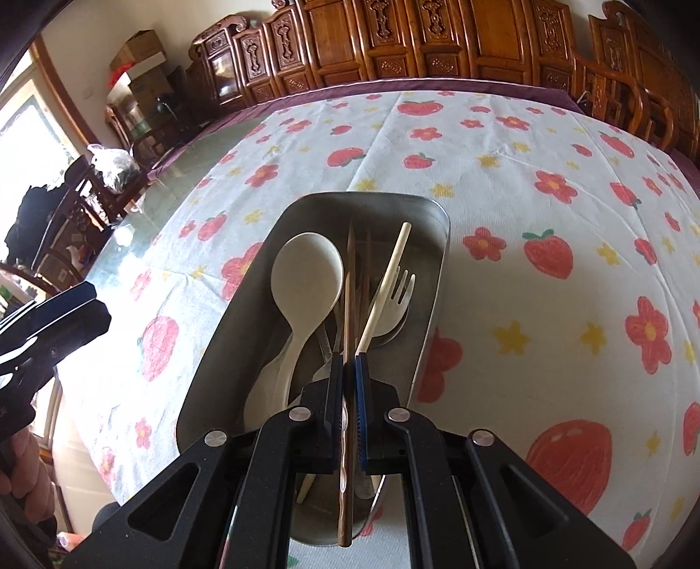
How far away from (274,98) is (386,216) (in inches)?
55.84

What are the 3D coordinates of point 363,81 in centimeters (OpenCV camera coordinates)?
(6.5, -93.5, 90.2)

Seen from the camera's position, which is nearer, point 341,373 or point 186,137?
point 341,373

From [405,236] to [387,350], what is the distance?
7.5cm

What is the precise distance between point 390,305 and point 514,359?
0.302ft

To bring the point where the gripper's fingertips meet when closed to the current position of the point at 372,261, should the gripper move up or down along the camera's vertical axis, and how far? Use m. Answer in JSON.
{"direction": "up", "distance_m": 0.063}

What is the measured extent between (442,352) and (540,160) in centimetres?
27.7

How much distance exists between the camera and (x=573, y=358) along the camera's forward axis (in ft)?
0.44

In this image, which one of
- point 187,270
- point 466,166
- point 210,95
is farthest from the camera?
point 210,95

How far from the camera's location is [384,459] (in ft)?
0.22

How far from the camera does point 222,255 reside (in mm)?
281

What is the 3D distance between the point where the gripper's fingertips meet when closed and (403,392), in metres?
0.05

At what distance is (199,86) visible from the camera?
112.6cm

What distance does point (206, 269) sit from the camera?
0.28m

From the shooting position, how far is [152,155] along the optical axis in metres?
1.12

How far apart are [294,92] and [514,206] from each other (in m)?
1.34

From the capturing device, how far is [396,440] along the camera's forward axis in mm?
73

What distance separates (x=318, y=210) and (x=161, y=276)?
10.02 inches

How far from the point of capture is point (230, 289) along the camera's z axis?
0.25m

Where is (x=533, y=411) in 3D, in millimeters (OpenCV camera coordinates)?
(115, 72, 128)

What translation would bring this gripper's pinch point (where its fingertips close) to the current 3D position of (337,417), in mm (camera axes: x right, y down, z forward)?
(-5, 3, -48)

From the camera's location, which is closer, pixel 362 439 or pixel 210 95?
pixel 362 439

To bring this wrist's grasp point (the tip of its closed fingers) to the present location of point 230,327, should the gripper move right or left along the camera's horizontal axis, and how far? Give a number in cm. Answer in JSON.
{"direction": "left", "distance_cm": 7.8}

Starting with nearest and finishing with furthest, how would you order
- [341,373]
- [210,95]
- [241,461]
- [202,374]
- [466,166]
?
1. [241,461]
2. [341,373]
3. [202,374]
4. [466,166]
5. [210,95]

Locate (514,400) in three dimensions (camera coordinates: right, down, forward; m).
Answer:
(0.103, 0.065, 0.136)

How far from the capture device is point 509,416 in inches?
5.19

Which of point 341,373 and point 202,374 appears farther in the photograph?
point 202,374
